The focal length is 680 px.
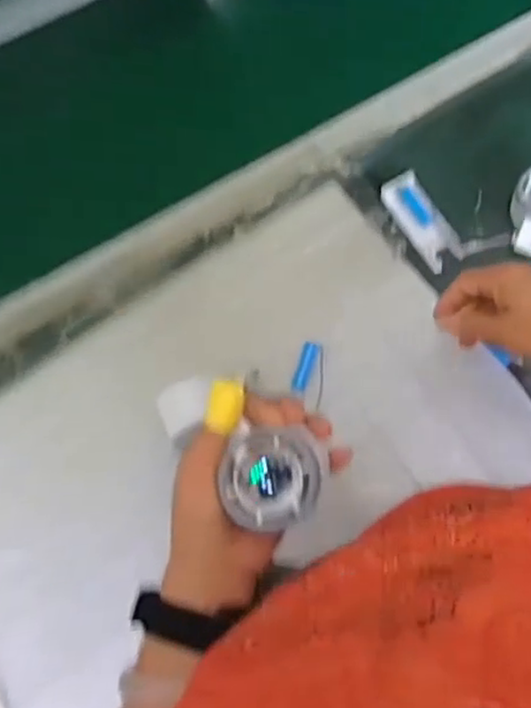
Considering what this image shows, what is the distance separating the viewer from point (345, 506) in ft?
1.999

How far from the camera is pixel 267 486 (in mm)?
409

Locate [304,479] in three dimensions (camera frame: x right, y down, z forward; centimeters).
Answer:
(2.7, 7.0, 40.1)

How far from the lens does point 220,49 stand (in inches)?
32.01

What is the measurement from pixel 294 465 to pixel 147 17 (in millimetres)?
594

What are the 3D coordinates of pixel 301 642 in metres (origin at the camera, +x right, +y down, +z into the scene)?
(0.021, 0.126, 0.321)

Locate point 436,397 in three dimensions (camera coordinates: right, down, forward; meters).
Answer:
(0.159, 0.038, 0.604)

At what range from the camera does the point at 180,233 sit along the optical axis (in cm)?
72.1

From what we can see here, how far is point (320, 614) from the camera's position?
331 millimetres

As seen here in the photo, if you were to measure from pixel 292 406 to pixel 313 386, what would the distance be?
0.229 meters

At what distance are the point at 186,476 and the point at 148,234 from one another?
1.211 feet

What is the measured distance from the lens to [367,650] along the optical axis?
0.980 ft

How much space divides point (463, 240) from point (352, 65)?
1.086 ft

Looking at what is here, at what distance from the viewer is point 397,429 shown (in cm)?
61.2

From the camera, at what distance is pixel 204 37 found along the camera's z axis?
803mm

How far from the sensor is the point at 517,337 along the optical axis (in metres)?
0.459

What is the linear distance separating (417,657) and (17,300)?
0.574 metres
